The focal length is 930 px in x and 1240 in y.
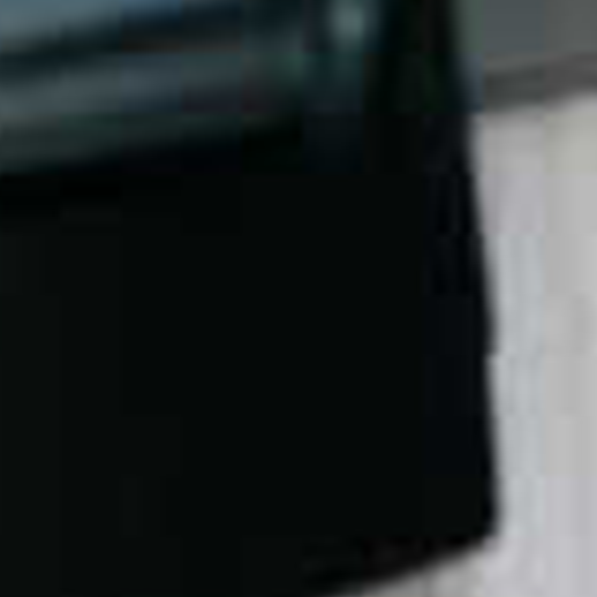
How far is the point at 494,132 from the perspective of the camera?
0.611 feet

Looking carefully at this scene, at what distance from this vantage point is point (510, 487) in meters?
0.18

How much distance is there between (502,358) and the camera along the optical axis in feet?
0.61

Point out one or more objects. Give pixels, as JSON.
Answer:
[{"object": "air fryer", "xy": [139, 434]}]

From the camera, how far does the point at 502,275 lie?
0.609ft
